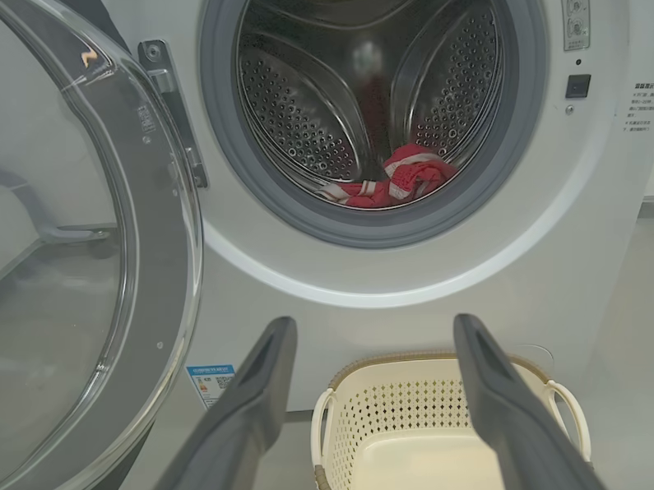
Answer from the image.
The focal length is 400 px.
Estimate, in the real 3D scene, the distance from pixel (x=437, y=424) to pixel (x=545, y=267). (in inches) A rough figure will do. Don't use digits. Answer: Twelve inches
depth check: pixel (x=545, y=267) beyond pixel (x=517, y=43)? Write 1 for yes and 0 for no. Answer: 1
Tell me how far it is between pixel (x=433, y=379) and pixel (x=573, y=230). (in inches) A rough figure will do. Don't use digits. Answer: Eleven inches
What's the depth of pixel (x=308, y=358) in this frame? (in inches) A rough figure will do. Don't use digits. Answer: Twenty-two inches
